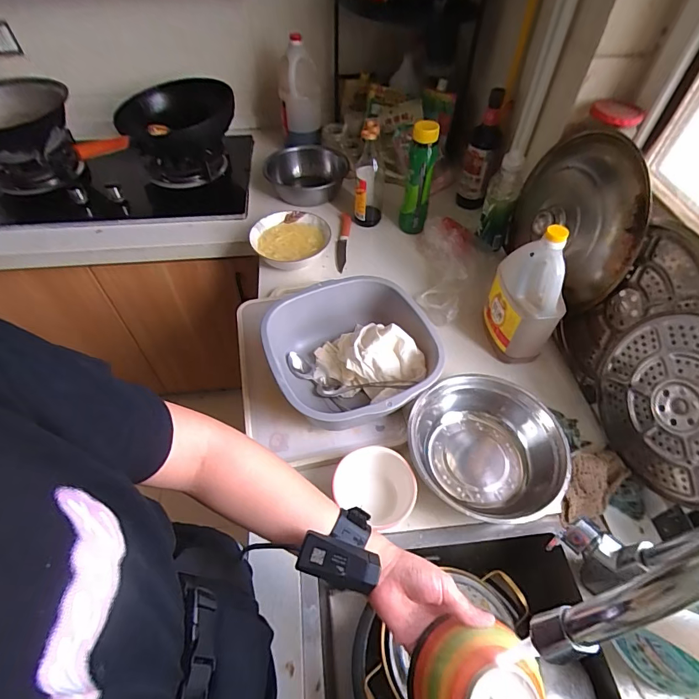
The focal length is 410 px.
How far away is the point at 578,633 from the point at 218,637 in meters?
0.284

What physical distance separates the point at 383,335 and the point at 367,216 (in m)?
0.446

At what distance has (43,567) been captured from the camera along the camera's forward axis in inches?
8.32

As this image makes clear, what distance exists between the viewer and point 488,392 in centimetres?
67.6

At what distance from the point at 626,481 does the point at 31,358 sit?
2.379 ft

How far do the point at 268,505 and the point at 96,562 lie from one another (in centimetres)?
15.5

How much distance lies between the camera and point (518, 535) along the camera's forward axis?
0.604 metres

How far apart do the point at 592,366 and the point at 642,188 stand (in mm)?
290

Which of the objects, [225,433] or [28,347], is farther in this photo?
[225,433]

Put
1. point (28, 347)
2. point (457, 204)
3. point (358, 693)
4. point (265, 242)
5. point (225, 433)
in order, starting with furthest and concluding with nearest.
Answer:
point (457, 204)
point (265, 242)
point (358, 693)
point (225, 433)
point (28, 347)

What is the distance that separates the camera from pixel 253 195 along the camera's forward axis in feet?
3.419

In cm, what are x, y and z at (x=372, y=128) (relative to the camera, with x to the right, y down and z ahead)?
(4.6, -43.3, 81.4)

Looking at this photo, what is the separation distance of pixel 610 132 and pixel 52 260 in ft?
3.762

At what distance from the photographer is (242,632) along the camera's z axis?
0.387 metres

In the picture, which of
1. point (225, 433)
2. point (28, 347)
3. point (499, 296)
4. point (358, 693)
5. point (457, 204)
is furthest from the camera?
point (457, 204)

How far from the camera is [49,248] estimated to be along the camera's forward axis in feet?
2.992

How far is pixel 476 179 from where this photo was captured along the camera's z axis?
3.360 feet

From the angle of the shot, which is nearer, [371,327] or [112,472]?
[112,472]

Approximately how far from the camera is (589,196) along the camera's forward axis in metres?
0.748

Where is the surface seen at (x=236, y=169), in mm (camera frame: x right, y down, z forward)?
(-294, -466, 1075)

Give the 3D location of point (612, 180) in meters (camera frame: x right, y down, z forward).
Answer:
(0.452, -0.291, 0.714)

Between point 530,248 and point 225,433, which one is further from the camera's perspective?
point 530,248

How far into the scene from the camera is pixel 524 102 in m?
0.921
